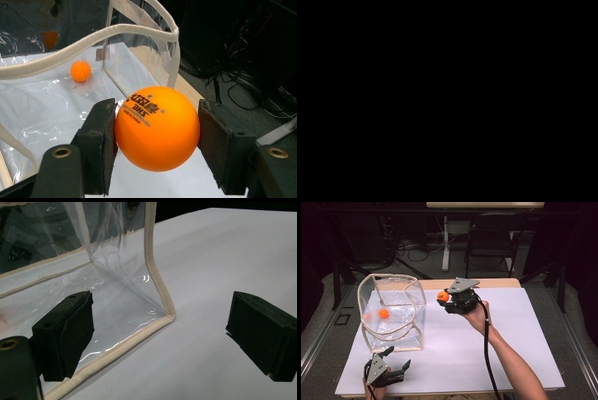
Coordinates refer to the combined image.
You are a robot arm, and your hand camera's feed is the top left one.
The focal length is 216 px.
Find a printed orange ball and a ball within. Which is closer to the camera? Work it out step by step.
Printed orange ball: at (157, 129), depth ≈ 7.2 cm
Ball within: at (80, 70), depth ≈ 41.8 cm
Compare the depths: 7.2 < 41.8
Closer to the camera: printed orange ball
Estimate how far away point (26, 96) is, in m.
0.38
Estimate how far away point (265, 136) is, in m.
1.34
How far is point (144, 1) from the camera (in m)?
0.30
